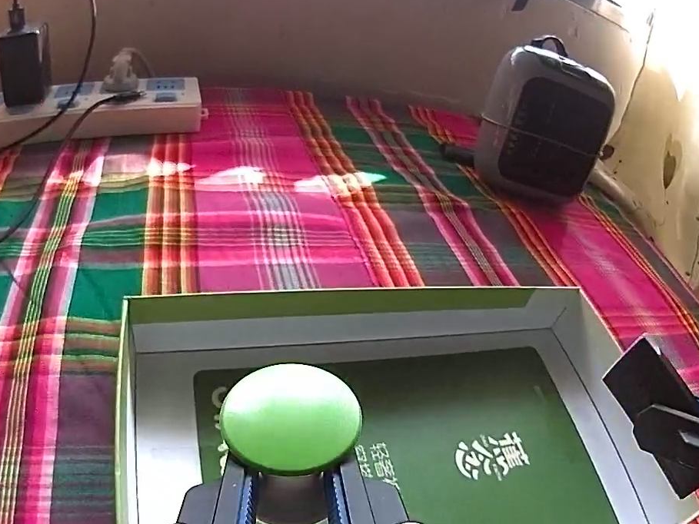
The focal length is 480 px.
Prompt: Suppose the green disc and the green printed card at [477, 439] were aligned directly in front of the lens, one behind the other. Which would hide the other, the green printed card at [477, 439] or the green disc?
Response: the green disc

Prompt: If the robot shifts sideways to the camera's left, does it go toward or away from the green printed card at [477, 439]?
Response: away from

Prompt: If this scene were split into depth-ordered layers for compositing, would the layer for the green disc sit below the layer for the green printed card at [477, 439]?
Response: no

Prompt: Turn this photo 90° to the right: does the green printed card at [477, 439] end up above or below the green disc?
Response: below

